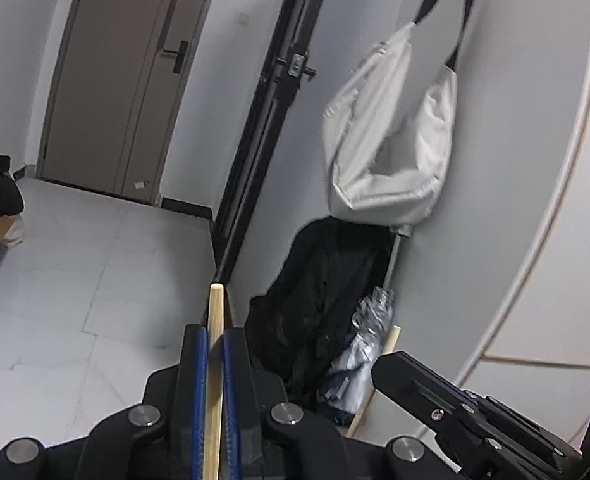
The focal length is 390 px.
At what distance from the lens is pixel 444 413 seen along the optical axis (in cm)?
14.2

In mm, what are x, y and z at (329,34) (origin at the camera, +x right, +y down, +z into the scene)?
(127, -602, 1045)

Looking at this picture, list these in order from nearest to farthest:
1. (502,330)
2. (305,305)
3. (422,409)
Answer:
(422,409), (502,330), (305,305)

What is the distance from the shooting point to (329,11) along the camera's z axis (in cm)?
106.6

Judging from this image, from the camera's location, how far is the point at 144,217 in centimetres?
224.8

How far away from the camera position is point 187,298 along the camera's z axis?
5.312ft

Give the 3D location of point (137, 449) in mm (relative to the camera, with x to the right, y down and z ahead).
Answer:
(-30, 44, 67)

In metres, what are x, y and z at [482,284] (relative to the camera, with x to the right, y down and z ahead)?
(0.243, 0.055, 0.458)

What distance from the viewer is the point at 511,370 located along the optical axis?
0.496 metres

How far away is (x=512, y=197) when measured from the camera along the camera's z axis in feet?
1.421

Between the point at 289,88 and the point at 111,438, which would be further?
the point at 289,88

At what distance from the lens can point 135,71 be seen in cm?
212.2

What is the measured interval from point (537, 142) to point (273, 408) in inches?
18.35

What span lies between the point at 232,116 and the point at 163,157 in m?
0.527

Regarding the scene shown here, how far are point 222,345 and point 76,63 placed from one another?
2.550m

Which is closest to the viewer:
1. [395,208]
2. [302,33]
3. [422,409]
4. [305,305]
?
[422,409]

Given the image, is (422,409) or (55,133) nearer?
(422,409)

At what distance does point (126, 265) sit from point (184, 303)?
357 millimetres

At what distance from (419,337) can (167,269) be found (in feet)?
4.842

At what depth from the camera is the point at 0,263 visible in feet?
4.092

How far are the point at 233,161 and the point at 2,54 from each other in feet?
5.173

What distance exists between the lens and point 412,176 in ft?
1.670

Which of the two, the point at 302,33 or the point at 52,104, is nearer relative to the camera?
the point at 302,33
